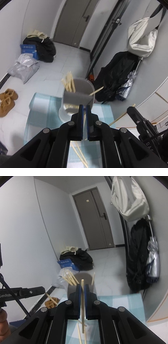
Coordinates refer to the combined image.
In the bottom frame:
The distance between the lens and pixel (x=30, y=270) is 0.898 m.
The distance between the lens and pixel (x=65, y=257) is 1.354 m.
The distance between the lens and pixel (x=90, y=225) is 2.336 m.
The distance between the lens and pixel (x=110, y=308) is 0.069 m.
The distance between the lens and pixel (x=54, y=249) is 1.390 m.
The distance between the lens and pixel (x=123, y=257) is 1.618 m.
